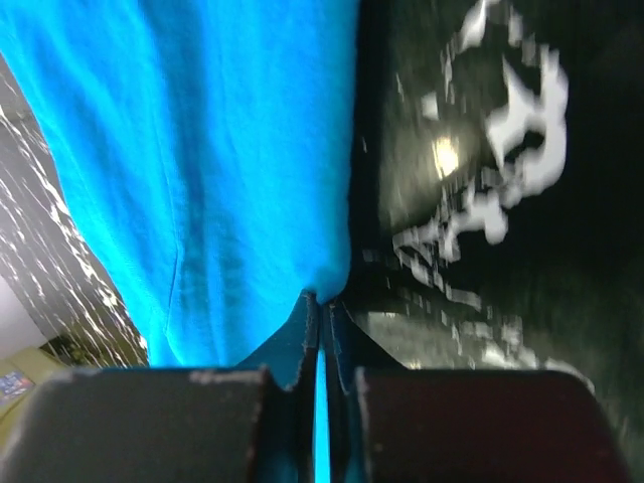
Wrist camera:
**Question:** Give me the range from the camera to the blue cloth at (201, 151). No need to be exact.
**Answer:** Approx. 15 cm

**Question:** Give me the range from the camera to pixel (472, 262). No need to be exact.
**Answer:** Approx. 11 cm

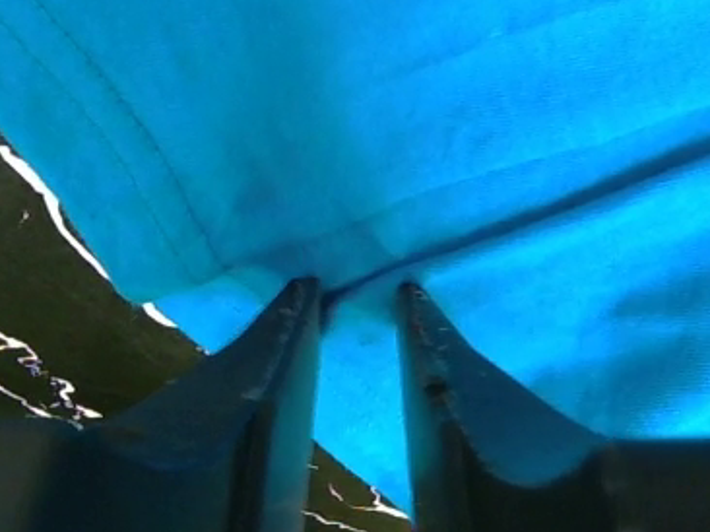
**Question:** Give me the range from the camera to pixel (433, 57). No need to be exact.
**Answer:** Approx. 11 cm

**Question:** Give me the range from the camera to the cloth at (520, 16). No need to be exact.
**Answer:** Approx. 10 cm

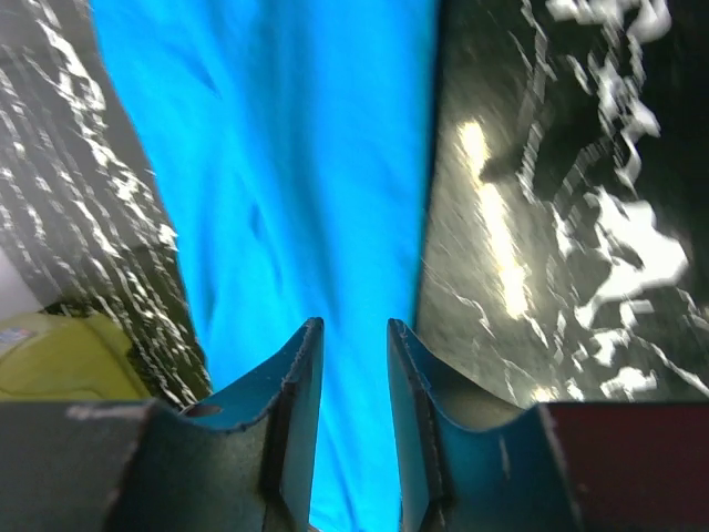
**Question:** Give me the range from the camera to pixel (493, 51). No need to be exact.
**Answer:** Approx. 15 cm

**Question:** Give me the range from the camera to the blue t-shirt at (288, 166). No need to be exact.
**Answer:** Approx. 21 cm

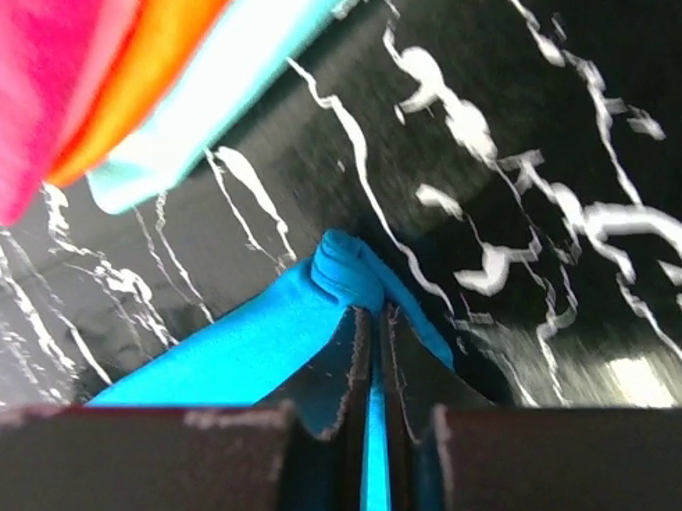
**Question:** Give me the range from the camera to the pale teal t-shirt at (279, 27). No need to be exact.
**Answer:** Approx. 12 cm

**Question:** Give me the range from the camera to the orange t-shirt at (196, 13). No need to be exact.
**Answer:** Approx. 11 cm

